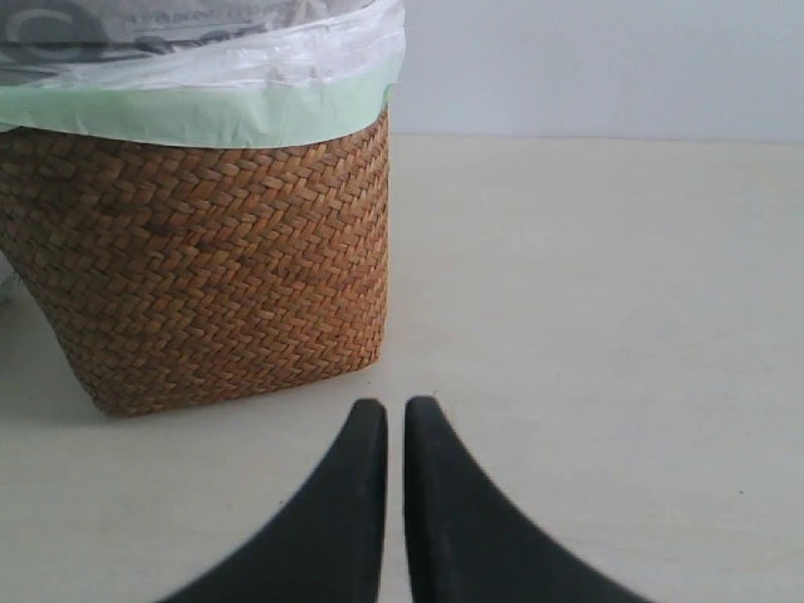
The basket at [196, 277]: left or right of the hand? left
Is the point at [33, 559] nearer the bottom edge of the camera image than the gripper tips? yes
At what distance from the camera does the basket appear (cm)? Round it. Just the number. 28
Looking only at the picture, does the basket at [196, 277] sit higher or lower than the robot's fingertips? higher
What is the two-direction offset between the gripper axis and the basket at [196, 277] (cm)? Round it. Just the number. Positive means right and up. (-9, -3)
